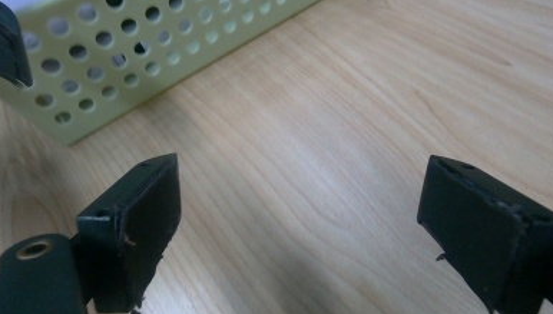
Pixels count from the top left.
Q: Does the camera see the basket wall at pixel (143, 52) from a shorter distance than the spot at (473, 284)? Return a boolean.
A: false
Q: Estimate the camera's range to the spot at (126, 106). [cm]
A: 20.3 centimetres
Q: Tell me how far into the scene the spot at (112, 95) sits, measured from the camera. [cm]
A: 19.1 centimetres
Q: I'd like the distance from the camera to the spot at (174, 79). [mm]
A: 212 millimetres
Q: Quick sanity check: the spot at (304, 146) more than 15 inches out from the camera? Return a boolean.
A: false
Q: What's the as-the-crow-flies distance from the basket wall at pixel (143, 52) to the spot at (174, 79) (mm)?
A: 29 millimetres
